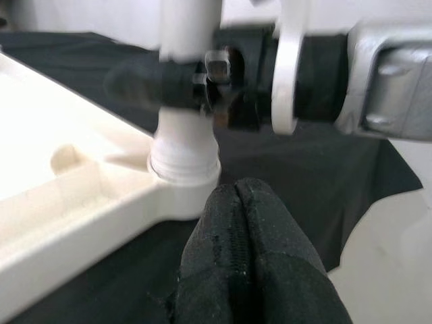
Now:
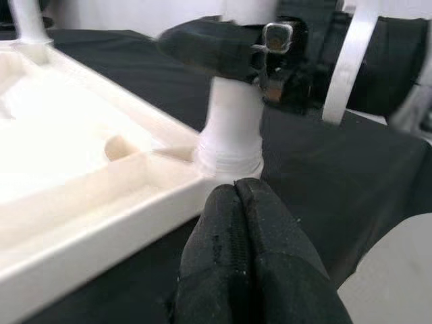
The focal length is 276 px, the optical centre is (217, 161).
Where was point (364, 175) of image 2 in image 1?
[324, 170]
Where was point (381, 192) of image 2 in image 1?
[341, 186]
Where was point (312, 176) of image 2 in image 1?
[272, 175]
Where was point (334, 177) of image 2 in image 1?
[294, 175]
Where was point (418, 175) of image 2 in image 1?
[378, 166]
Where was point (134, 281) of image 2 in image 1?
[77, 303]
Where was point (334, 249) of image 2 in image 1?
hidden
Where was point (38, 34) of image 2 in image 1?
out of view
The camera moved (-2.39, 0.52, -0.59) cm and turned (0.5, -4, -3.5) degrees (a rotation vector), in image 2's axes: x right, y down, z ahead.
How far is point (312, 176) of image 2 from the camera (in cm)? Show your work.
In image 1: (272, 175)
Lens distortion: small
Corrected for the turn = (272, 175) rotated by (-0.5, 4, 3.5) degrees = (291, 182)
Shift in x = 291 - 312 = -21 px
Pixels from centre = 291 - 217 = 74 px
Depth = (focal length · move right - pixels from centre · move ahead) / shift = (276 · (-2.39) - 74 · (-0.59)) / (-21) = (-659.64 - (-43.66)) / (-21) = -615.98 / (-21) = 29.3 cm
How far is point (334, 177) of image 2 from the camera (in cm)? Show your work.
In image 1: (294, 175)
Lens distortion: small
Corrected for the turn = (294, 175) rotated by (-0.5, 4, 3.5) degrees = (314, 183)
Shift in x = 314 - 334 = -20 px
Pixels from centre = 314 - 217 = 97 px
Depth = (focal length · move right - pixels from centre · move ahead) / shift = (276 · (-2.39) - 97 · (-0.59)) / (-20) = (-659.64 - (-57.23)) / (-20) = -602.41 / (-20) = 30.1 cm
